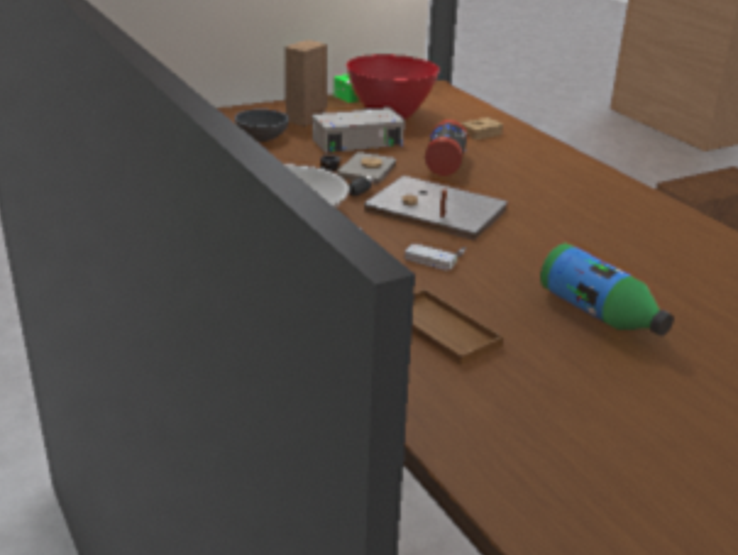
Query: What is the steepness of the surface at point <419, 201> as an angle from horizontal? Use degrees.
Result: 3
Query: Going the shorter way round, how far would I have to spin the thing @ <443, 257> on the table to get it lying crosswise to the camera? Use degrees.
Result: 27
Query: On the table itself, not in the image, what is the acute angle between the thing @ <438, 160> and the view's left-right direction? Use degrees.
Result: 79
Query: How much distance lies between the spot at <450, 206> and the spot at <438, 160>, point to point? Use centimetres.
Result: 16
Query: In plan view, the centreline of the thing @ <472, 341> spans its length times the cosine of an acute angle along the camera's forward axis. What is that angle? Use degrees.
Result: 39
